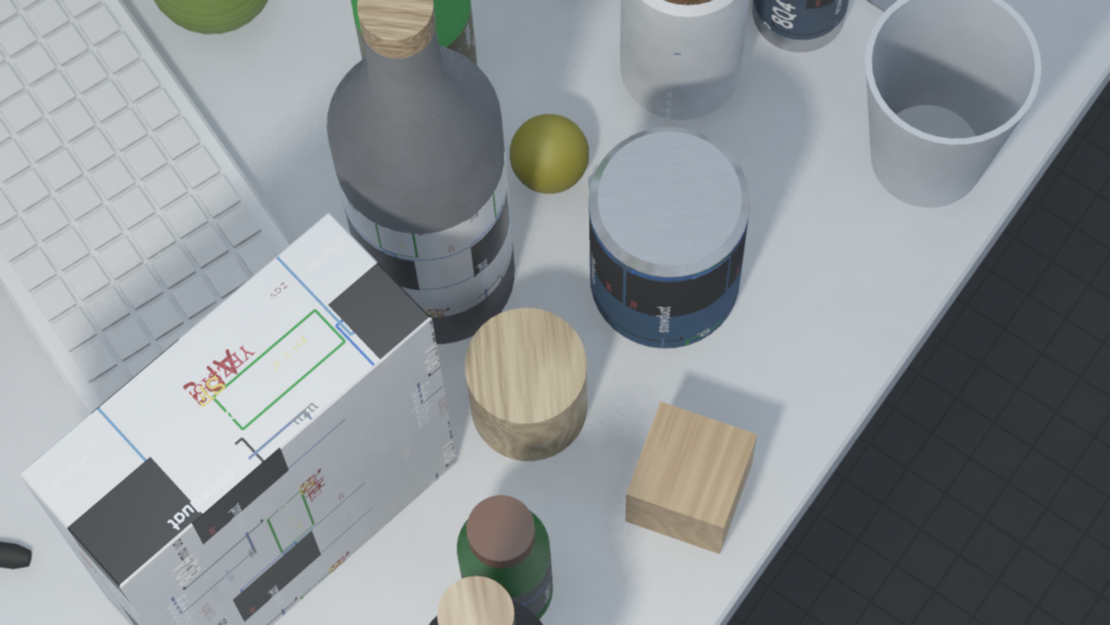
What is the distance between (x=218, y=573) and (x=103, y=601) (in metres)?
0.15

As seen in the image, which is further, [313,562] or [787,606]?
[787,606]

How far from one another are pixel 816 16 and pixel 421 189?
283 millimetres

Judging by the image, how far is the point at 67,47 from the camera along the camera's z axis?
140.3cm

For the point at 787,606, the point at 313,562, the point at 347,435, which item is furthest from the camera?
the point at 787,606

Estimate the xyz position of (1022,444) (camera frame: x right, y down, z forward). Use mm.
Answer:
(388, 110, 2306)

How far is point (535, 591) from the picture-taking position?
1263 millimetres

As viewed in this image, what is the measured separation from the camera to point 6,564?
4.334 ft

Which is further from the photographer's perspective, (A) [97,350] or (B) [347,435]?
(A) [97,350]

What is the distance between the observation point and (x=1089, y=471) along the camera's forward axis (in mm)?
2298

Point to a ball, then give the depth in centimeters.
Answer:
(549, 153), 135.6 centimeters

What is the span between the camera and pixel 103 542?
1116mm

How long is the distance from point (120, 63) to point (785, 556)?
1022 mm

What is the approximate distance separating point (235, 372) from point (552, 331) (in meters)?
0.21

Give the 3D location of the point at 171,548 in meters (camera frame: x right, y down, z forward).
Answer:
(-0.155, 0.095, 1.121)

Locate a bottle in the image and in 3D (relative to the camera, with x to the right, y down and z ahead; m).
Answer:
[425, 168], at (-0.055, -0.061, 1.175)

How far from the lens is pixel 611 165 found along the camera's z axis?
1.28 m

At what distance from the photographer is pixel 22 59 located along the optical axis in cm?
140.1

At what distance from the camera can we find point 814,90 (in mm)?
1407
